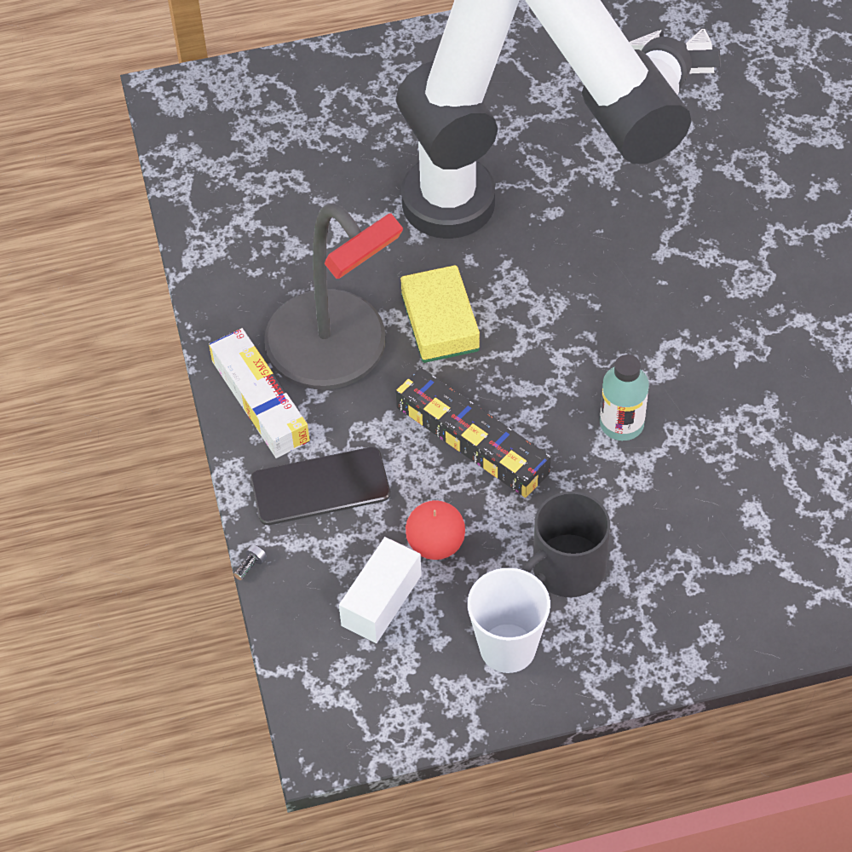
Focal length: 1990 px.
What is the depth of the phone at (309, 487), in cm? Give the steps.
Real size ≈ 15.7 cm
Opposite edges: (254, 499), (385, 472)
Size in the image = sqrt((385 - 254)^2 + (499 - 472)^2) = 134 px
Depth = focal length * real size / size in the image = 1990 * 15.7 / 134 = 233.2 cm
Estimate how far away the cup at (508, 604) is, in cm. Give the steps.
Real size ≈ 11.3 cm
Opposite edges: (498, 569), (526, 665)
Size in the image = sqrt((526 - 498)^2 + (665 - 569)^2) = 100 px
Depth = focal length * real size / size in the image = 1990 * 11.3 / 100 = 224.9 cm
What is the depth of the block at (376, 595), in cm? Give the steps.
Real size ≈ 11.1 cm
Opposite edges: (353, 631), (407, 548)
Size in the image = sqrt((407 - 353)^2 + (631 - 548)^2) = 99 px
Depth = focal length * real size / size in the image = 1990 * 11.1 / 99 = 223.1 cm
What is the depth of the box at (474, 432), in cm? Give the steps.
Real size ≈ 20.5 cm
Opposite edges: (404, 383), (542, 480)
Size in the image = sqrt((542 - 404)^2 + (480 - 383)^2) = 169 px
Depth = focal length * real size / size in the image = 1990 * 20.5 / 169 = 241.4 cm
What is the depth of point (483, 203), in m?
2.553
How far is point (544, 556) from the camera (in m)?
2.205
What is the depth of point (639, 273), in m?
2.527
